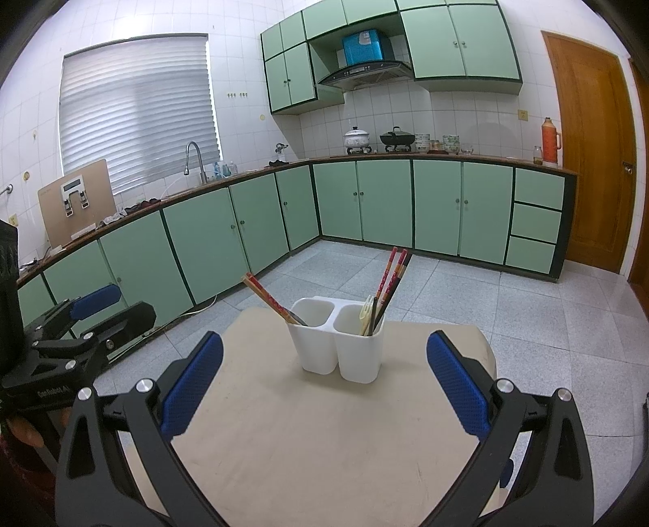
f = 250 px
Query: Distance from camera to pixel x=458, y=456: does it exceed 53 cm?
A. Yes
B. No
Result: B
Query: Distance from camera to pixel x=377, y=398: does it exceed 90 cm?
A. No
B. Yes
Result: A
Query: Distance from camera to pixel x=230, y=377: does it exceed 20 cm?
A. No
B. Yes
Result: B
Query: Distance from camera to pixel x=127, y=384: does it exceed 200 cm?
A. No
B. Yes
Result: A
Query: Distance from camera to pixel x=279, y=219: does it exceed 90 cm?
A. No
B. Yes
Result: B
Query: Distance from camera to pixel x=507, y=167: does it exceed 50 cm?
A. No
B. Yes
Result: B
